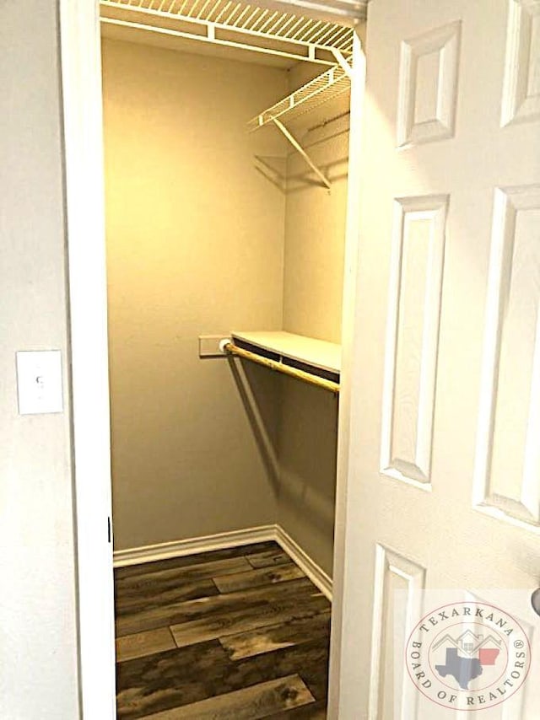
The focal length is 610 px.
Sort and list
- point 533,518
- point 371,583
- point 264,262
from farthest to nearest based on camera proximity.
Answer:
1. point 264,262
2. point 371,583
3. point 533,518

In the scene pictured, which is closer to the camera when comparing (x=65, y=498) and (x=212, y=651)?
(x=65, y=498)

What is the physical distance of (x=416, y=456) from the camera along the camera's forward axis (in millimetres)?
1271

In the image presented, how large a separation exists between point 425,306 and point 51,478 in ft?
2.66

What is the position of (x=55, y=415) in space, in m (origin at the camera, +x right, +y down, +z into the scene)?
(-0.41, 0.11, 1.15)

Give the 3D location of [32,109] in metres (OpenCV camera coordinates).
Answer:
(-0.42, -0.44, 1.07)

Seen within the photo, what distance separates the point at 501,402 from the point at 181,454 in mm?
2052

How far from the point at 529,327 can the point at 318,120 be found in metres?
1.80

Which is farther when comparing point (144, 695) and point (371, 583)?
point (144, 695)

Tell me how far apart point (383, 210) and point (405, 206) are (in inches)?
2.6

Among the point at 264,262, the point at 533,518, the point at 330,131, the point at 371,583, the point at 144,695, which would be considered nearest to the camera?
the point at 533,518

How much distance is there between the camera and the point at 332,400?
259 centimetres

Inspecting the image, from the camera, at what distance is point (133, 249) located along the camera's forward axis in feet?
8.82

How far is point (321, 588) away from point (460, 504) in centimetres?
170

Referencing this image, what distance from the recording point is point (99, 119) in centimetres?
112

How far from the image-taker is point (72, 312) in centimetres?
113

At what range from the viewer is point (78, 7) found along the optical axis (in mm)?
1069

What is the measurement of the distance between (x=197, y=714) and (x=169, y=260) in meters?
1.80

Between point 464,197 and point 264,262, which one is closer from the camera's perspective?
point 464,197

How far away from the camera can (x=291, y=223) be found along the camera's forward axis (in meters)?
2.89

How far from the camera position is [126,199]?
8.68ft

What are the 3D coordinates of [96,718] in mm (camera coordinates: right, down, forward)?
(-358, 741, 1252)

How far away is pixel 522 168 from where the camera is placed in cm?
102
